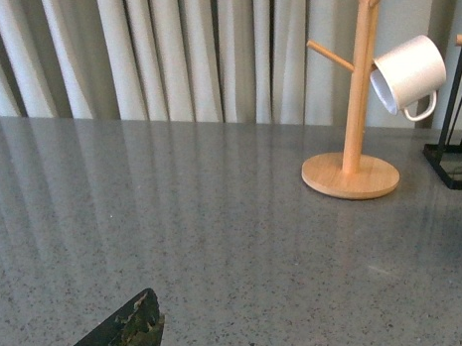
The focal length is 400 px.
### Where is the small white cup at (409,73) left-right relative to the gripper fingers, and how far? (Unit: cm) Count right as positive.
13.3

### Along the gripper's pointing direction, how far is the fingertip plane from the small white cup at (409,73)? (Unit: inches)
14.9

